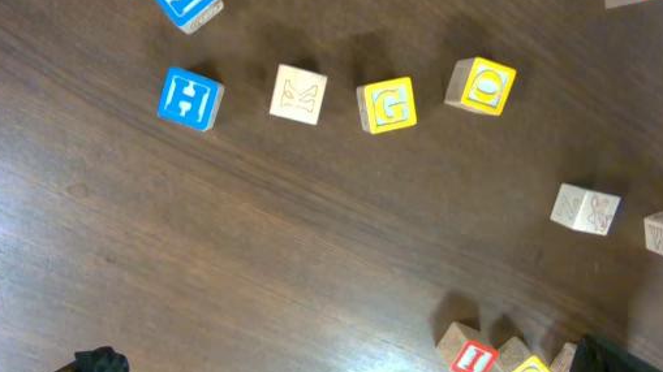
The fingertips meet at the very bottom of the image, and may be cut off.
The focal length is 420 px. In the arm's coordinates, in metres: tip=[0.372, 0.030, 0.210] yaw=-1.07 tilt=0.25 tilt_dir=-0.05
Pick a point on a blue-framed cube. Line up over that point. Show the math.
Blue-framed cube: pixel (189, 3)
Spot straight below the gripper: (297, 192)
Gap right in the image: about -0.061 m
Gap up in the image: about 0.116 m
Image right, in the arm's axes = (cos(yaw), sin(yaw)) = (cos(-1.07), sin(-1.07)) = (0.480, -0.877)
Image up, in the arm's axes = (-sin(yaw), cos(yaw)) = (0.877, 0.480)
Move = gap right * image right + gap up * image up = -0.061 * (0.480, -0.877) + 0.116 * (0.877, 0.480) = (0.072, 0.109) m
Target = tip + move = (0.372, 0.030) + (0.072, 0.109) = (0.444, 0.139) m
Length of the move = sqrt(0.072^2 + 0.109^2) = 0.131 m
Lined up to begin with (within 0.02 m)? 0.131 >= 0.02, so no
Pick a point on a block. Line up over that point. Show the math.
Block: pixel (193, 94)
Spot straight below the gripper: (297, 192)
Gap right in the image: about -0.062 m
Gap up in the image: about 0.067 m
Image right, in the arm's axes = (cos(yaw), sin(yaw)) = (cos(-1.07), sin(-1.07)) = (0.480, -0.877)
Image up, in the arm's axes = (-sin(yaw), cos(yaw)) = (0.877, 0.480)
Move = gap right * image right + gap up * image up = -0.062 * (0.480, -0.877) + 0.067 * (0.877, 0.480) = (0.029, 0.087) m
Target = tip + move = (0.372, 0.030) + (0.029, 0.087) = (0.401, 0.117) m
Length of the move = sqrt(0.029^2 + 0.087^2) = 0.092 m
Lined up to begin with (within 0.02 m)? 0.092 >= 0.02, so no
